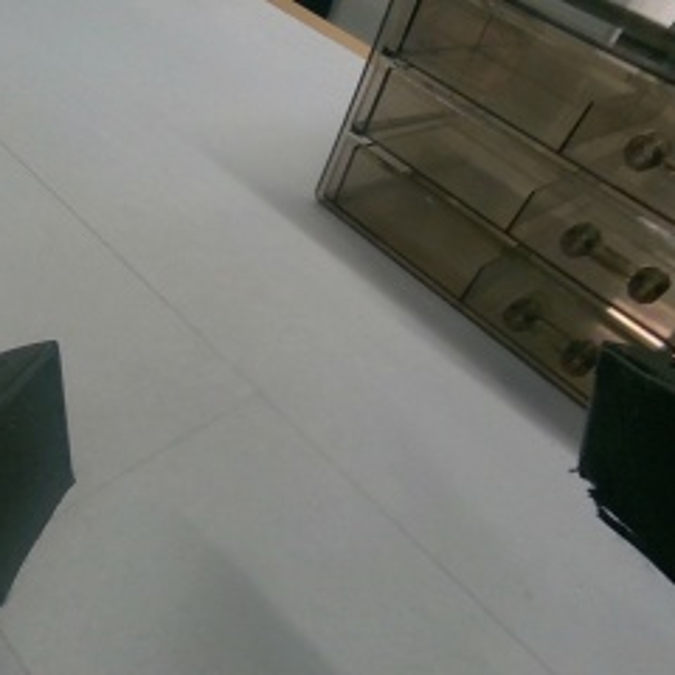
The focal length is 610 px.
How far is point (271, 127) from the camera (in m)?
0.324
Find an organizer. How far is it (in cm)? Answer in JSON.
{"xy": [586, 164], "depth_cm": 19.8}
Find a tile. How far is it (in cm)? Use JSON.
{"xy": [226, 566], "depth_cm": 14.6}
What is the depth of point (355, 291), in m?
0.241
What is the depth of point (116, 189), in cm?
24.4
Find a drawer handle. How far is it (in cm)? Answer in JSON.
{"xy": [583, 243], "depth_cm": 19.9}
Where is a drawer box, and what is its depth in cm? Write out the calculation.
Pixel: (628, 257)
Edges: (602, 298), (654, 218)
Apparent size = sqrt((654 - 602)^2 + (298 - 218)^2) = 95 px
True size: about 3.0 cm
Distance = focal length * true size / apparent size = 610 * 3.0 / 95 = 19.3 cm
